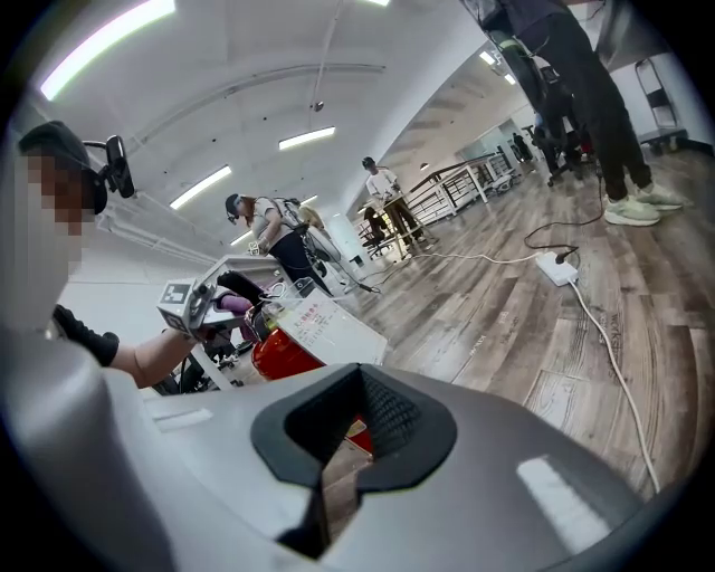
- viewer distance to point 326,197: 559cm
- point 269,329 to point 509,353 dist: 56cm
- distance camera to point 361,437: 20cm
- depth of point 232,358: 237cm
- point 389,181 vs point 269,329 nearer: point 269,329
- lens-to-point 389,340 distance: 78cm
- distance from camera to point 509,353: 35cm
